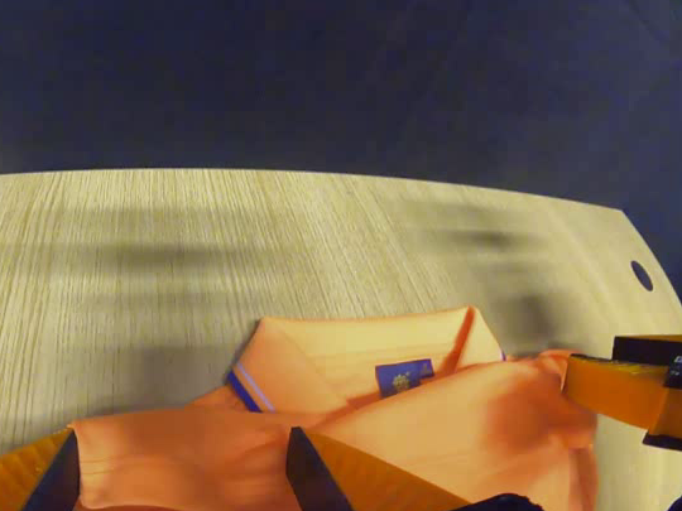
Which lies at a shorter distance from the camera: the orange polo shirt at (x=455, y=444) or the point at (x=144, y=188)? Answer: The orange polo shirt at (x=455, y=444).
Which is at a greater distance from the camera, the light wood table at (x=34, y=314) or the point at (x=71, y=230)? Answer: The point at (x=71, y=230) is further.
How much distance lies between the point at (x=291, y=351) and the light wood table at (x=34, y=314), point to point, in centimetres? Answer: ~14.9 cm
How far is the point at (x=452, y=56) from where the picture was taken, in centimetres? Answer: Around 26.7 cm.
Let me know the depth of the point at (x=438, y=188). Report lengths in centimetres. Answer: Close to 40.3 cm.
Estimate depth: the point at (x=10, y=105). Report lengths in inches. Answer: The depth is 7.6 in.
